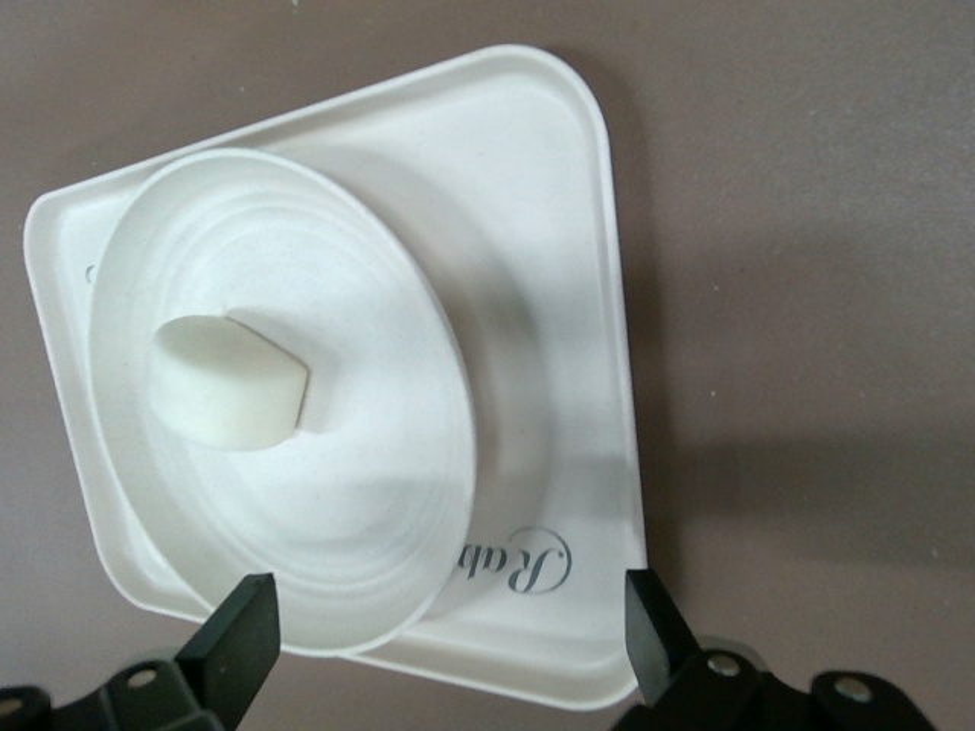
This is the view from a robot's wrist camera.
The breadth of the bun is about 0.06 m.
Of the pair the tray and the plate, the one farther out is the plate.
